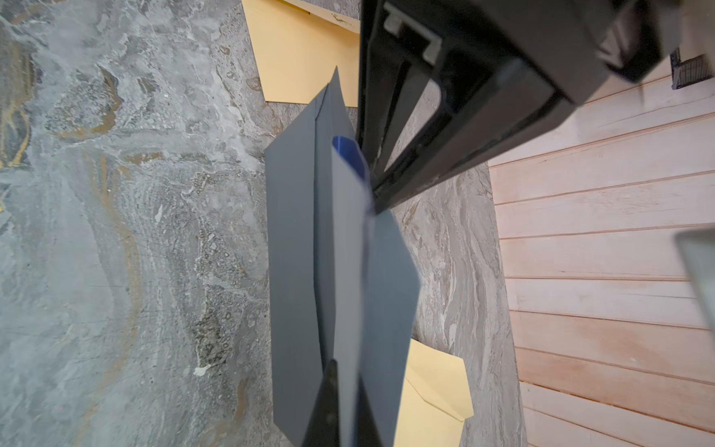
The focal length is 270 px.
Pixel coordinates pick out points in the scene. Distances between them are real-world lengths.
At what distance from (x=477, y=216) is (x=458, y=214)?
0.219 ft

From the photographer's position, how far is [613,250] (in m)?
0.48

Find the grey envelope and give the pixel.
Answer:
(292, 253)

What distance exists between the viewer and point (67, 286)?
0.16m

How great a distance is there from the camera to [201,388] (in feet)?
0.65

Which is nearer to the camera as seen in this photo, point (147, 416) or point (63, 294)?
point (63, 294)

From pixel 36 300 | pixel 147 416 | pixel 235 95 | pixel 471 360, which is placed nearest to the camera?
pixel 36 300

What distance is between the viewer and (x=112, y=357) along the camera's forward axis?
6.56 inches

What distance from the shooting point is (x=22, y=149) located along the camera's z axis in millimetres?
149

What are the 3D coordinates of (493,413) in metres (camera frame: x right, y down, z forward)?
(0.229, 0.300, 0.478)

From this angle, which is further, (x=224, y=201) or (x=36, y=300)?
(x=224, y=201)

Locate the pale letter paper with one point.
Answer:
[348,214]

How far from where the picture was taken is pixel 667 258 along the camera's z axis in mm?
443

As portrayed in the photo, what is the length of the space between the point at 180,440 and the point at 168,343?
0.206 ft

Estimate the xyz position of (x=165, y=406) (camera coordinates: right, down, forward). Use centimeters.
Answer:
(-13.3, 11.7, 18.2)

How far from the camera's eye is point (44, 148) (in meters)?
0.15

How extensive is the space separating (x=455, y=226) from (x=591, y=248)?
25.4 cm

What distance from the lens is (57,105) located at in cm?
16.0

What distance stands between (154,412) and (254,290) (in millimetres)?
97
